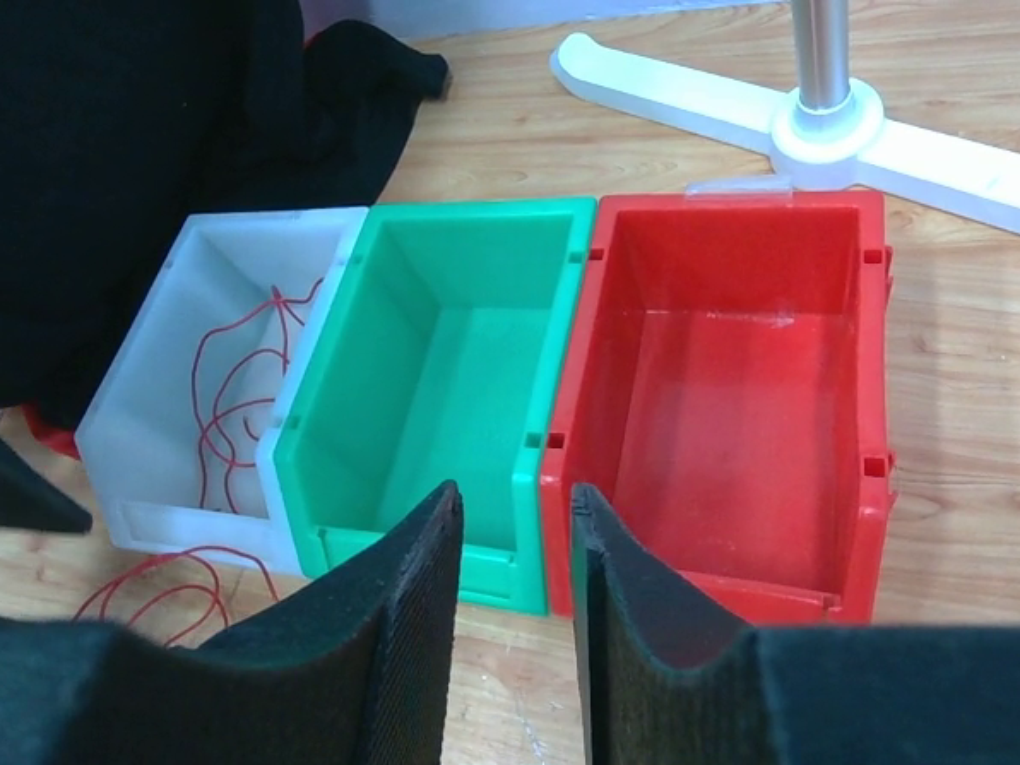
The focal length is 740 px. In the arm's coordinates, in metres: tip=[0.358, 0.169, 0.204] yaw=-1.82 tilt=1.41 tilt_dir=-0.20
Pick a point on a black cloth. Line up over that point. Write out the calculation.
Black cloth: pixel (48, 124)
Going straight down, the gripper lands at: (656, 679)
Error right in the image ≈ -0.263 m
Error up in the image ≈ 0.247 m
Image right, in the arm's axes = (cos(yaw), sin(yaw)) = (cos(-1.82), sin(-1.82)) = (-0.247, -0.969)
Image up, in the arm's axes = (-sin(yaw), cos(yaw)) = (0.969, -0.247)
Move = error right × image right + error up × image up = -0.263 × (-0.247, -0.969) + 0.247 × (0.969, -0.247) = (0.304, 0.194) m
New position = tip + move = (0.358, 0.169) + (0.304, 0.194) = (0.662, 0.363) m
Distance to move = √(0.304² + 0.194²) = 0.361 m
Already lined up (within 0.02 m)? 0.361 ≥ 0.02, so no
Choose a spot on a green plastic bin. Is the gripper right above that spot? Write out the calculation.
Green plastic bin: pixel (430, 380)
Going straight down, the gripper lands at: (656, 679)
Error right in the image ≈ -0.113 m
Error up in the image ≈ 0.162 m
Image right, in the arm's axes = (cos(yaw), sin(yaw)) = (cos(-1.82), sin(-1.82)) = (-0.247, -0.969)
Image up, in the arm's axes = (-sin(yaw), cos(yaw)) = (0.969, -0.247)
Move = error right × image right + error up × image up = -0.113 × (-0.247, -0.969) + 0.162 × (0.969, -0.247) = (0.185, 0.069) m
New position = tip + move = (0.358, 0.169) + (0.185, 0.069) = (0.543, 0.238) m
Distance to move = √(0.185² + 0.069²) = 0.197 m
Lined up (within 0.02 m)? 0.197 ≥ 0.02, so no
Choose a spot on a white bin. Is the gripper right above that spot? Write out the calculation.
White bin: pixel (243, 255)
Going straight down, the gripper lands at: (656, 679)
Error right in the image ≈ -0.213 m
Error up in the image ≈ 0.230 m
Image right, in the arm's axes = (cos(yaw), sin(yaw)) = (cos(-1.82), sin(-1.82)) = (-0.247, -0.969)
Image up, in the arm's axes = (-sin(yaw), cos(yaw)) = (0.969, -0.247)
Move = error right × image right + error up × image up = -0.213 × (-0.247, -0.969) + 0.230 × (0.969, -0.247) = (0.275, 0.150) m
New position = tip + move = (0.358, 0.169) + (0.275, 0.150) = (0.633, 0.319) m
Distance to move = √(0.275² + 0.150²) = 0.313 m
Lined up (within 0.02 m)? 0.313 ≥ 0.02, so no
